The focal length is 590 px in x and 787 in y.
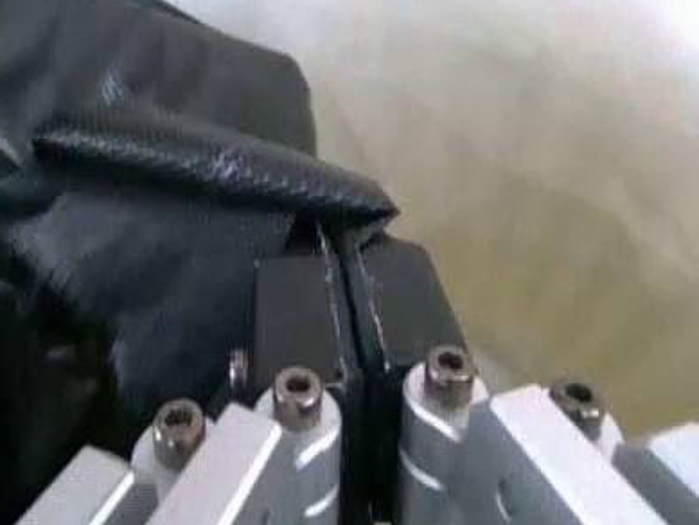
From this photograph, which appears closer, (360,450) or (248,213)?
(360,450)

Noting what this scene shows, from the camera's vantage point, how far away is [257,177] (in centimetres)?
12.5

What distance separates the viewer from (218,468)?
0.072 m

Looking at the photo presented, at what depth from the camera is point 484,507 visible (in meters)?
0.085

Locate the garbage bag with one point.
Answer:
[124, 171]

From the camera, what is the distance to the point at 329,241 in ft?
0.410

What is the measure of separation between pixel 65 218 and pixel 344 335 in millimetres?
73

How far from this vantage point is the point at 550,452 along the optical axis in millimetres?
75

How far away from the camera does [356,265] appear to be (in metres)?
0.116

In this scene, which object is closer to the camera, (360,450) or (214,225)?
(360,450)

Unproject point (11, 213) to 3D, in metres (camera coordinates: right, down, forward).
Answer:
(-0.080, -0.009, 0.128)

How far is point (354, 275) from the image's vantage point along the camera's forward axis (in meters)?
0.114

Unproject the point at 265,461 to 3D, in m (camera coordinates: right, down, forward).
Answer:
(-0.011, 0.019, 0.073)

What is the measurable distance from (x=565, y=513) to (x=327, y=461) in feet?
0.101

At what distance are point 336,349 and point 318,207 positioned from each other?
0.035 meters

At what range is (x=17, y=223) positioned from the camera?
0.128 m

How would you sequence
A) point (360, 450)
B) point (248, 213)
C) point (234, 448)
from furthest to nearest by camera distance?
point (248, 213) → point (360, 450) → point (234, 448)

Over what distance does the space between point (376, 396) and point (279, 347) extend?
17 millimetres
